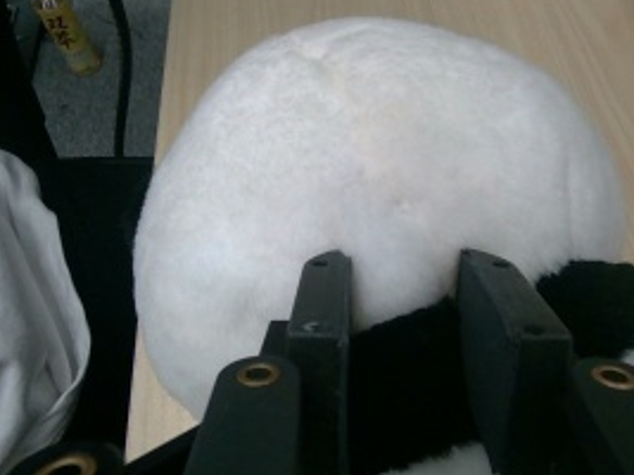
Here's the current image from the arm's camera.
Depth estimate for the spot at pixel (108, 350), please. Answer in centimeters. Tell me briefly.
The depth of the spot at pixel (108, 350) is 32.3 cm.
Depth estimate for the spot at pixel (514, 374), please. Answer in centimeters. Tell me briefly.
The depth of the spot at pixel (514, 374) is 6.9 cm.
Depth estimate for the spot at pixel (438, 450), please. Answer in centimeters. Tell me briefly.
The depth of the spot at pixel (438, 450) is 8.1 cm.
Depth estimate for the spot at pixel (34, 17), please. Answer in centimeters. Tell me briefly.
The depth of the spot at pixel (34, 17) is 123.1 cm.
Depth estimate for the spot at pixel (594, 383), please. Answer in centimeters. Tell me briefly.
The depth of the spot at pixel (594, 383) is 6.3 cm.
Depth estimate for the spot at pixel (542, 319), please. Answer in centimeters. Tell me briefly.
The depth of the spot at pixel (542, 319) is 7.3 cm.
